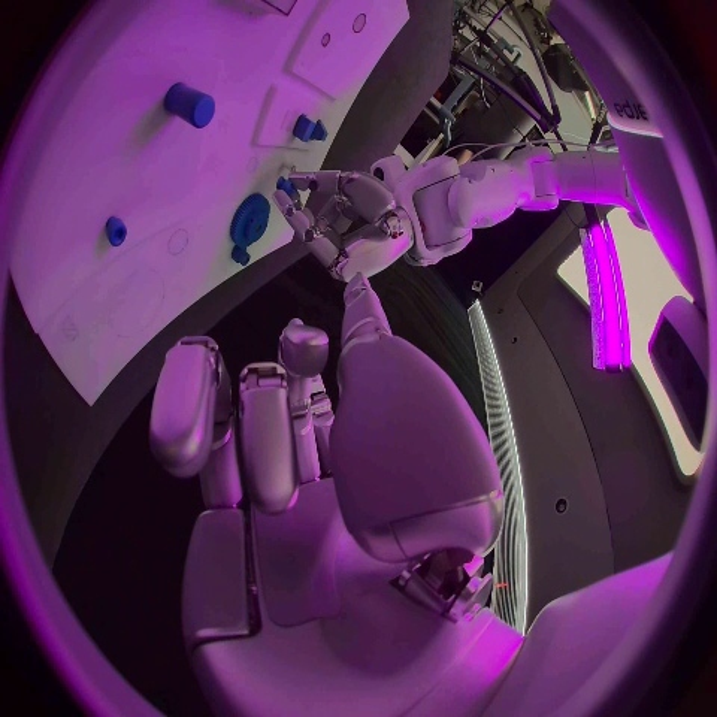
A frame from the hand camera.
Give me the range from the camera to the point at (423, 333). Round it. 5 feet
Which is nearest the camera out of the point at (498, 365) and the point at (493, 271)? the point at (498, 365)
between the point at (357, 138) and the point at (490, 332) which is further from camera the point at (490, 332)
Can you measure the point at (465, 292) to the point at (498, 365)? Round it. 4 feet
